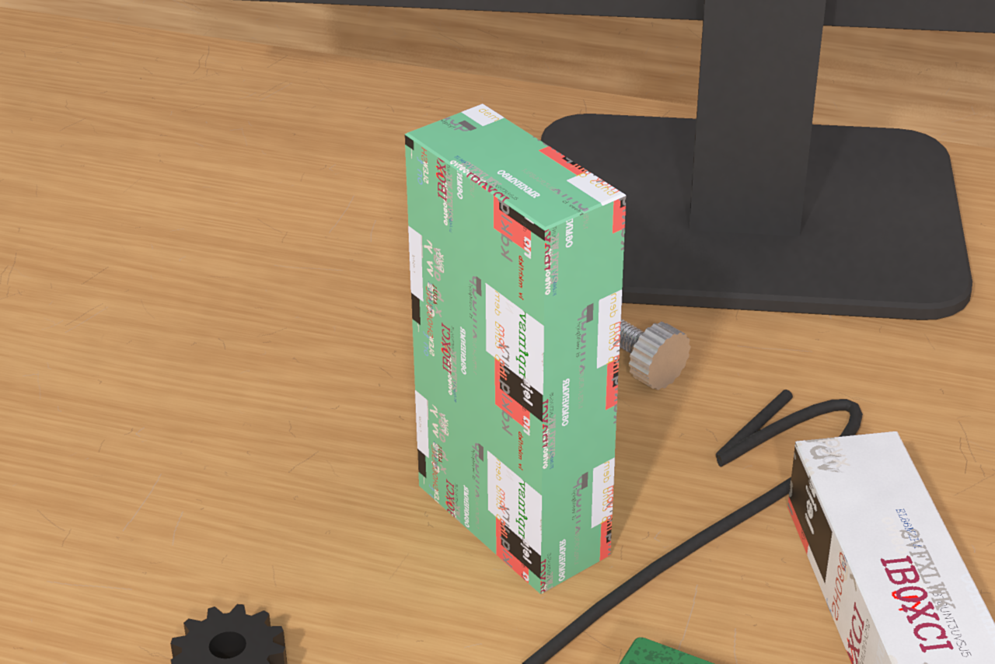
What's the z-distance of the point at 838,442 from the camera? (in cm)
73.5 cm or so.

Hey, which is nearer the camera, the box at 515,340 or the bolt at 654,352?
The box is closest.

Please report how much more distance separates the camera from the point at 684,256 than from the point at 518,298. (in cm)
by 24.6 cm

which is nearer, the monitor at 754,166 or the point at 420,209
The point at 420,209 is closer.

